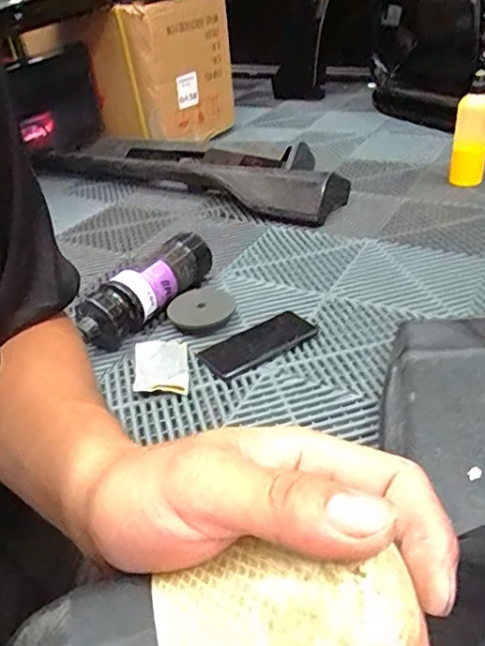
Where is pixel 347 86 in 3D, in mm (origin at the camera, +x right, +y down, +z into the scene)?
(394, -886, 2111)

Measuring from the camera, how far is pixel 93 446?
0.773 ft

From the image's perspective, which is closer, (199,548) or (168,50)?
(199,548)

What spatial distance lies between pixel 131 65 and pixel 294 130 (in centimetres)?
50.7

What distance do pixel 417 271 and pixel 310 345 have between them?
10.04 inches

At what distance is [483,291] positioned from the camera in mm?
838

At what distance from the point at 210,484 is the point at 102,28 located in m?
1.448

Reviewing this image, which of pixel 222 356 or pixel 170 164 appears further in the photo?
pixel 170 164

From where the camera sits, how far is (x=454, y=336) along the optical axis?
0.727m

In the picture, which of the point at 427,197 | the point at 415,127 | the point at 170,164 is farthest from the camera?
the point at 415,127

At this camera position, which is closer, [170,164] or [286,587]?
[286,587]

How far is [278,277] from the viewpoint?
36.67 inches

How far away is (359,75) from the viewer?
2074mm

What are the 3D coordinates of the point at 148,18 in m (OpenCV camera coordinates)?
(-0.217, -0.706, 1.294)

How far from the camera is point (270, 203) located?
1142mm

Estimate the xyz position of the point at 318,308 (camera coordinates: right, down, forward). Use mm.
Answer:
(113, -21, 843)

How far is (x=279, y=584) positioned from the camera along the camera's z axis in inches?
6.36

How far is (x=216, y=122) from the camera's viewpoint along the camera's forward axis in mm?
1554

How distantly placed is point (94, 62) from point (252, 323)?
0.946 meters

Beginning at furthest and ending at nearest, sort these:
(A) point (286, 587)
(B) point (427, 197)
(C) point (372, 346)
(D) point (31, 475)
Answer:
(B) point (427, 197) → (C) point (372, 346) → (D) point (31, 475) → (A) point (286, 587)

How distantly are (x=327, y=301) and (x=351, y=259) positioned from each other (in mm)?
152

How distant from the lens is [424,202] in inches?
43.29
